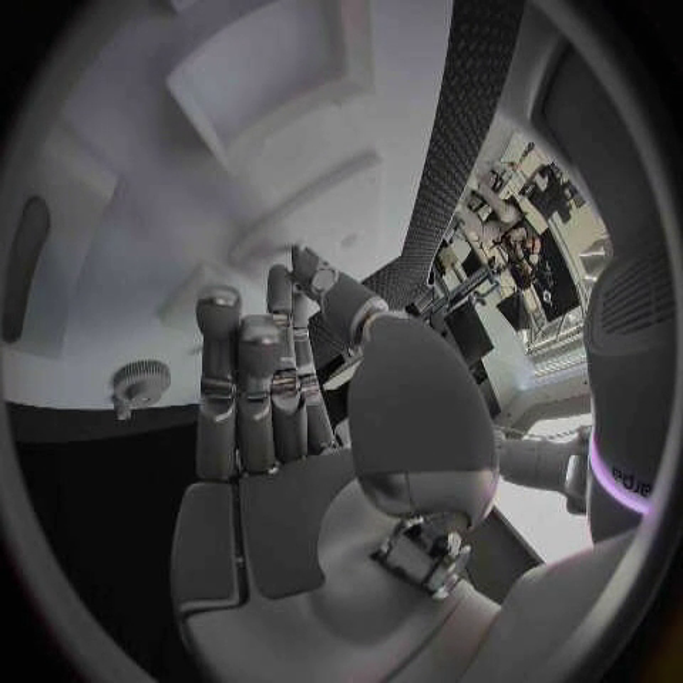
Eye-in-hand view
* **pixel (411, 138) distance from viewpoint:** 10.5 cm
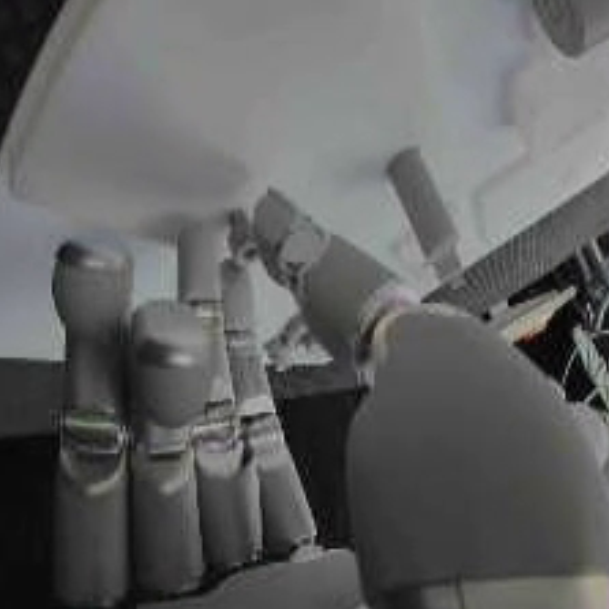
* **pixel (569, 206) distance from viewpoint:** 36.7 cm
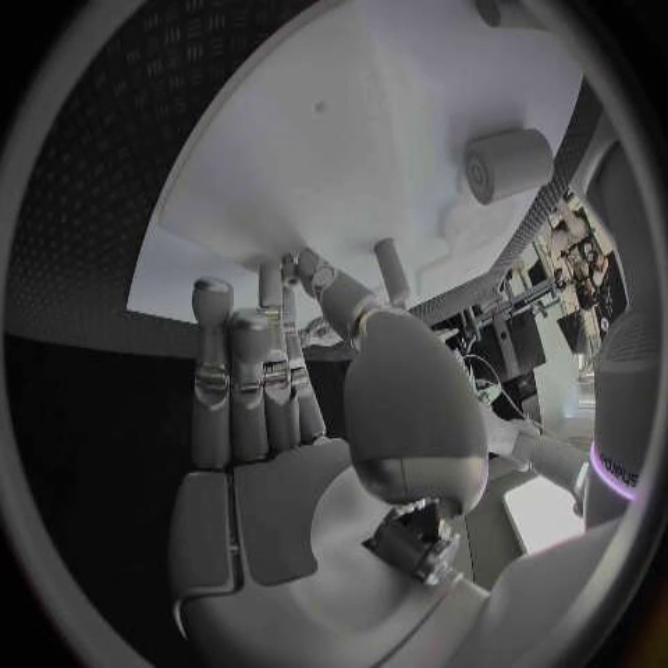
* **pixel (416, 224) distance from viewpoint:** 14.1 cm
